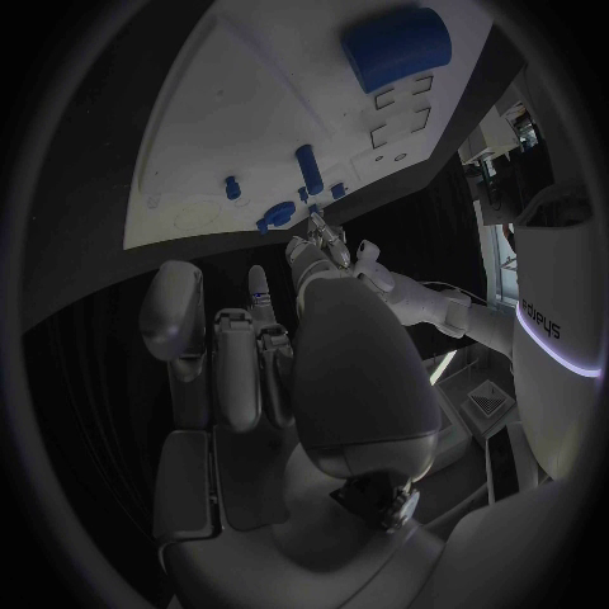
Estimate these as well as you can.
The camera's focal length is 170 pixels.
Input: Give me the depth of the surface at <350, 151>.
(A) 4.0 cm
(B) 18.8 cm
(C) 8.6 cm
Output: (B) 18.8 cm
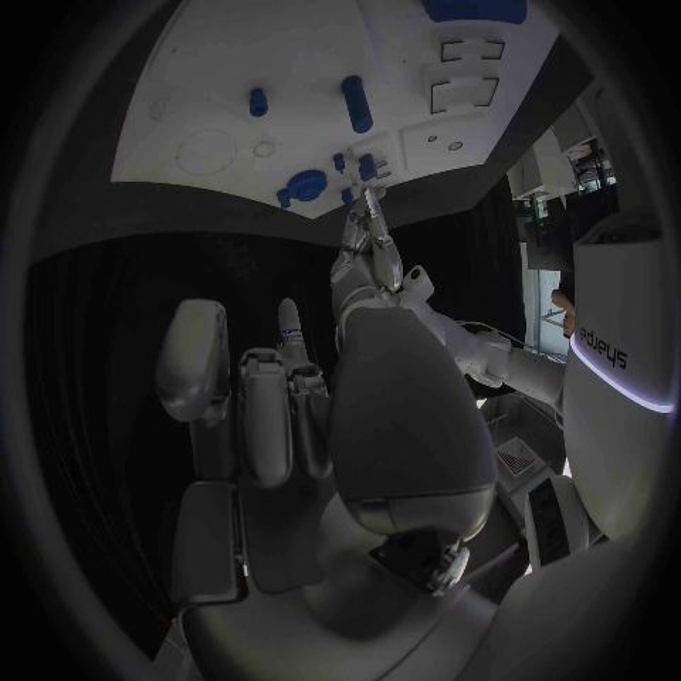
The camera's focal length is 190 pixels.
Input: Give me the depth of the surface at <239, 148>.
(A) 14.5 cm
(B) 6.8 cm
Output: (A) 14.5 cm
